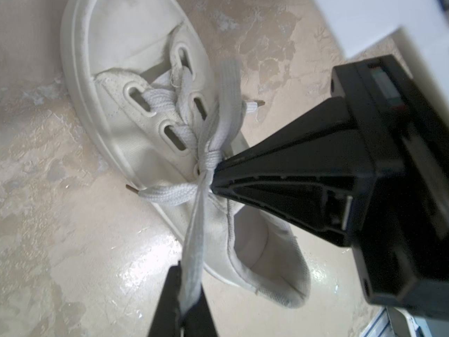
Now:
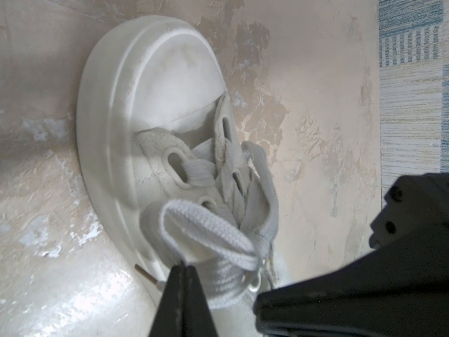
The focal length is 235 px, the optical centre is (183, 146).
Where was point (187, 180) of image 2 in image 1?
[150, 109]
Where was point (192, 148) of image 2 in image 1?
[151, 80]
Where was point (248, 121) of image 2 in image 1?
[243, 42]
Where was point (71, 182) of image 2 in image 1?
[72, 132]
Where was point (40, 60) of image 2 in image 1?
[21, 41]
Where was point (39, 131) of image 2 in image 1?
[37, 97]
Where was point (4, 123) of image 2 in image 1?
[10, 96]
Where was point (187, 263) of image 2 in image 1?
moved
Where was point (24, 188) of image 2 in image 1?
[39, 141]
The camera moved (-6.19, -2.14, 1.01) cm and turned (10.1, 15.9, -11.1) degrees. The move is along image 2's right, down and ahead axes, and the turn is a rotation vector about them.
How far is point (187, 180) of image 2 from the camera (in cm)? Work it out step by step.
Match in image 1: (150, 109)
Lens distortion: small
Corrected for the turn = (150, 109) rotated by (-10.1, -15.9, 11.1) degrees = (85, 137)
Parallax in x = 85 - 187 = -102 px
Pixels from centre = 85 - 183 = -98 px
Depth = (focal length × move right - pixels from centre × move ahead) / parallax = (235 × (-6.19) - (-98) × 1.01) / (-102) = (-1454.65 - (-98.98)) / (-102) = -1355.67 / (-102) = 13.3 cm
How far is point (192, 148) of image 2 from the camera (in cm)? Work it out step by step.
Match in image 1: (151, 80)
Lens distortion: small, but non-square pixels can throw off triangulation
Estimated depth ≈ 13.1 cm
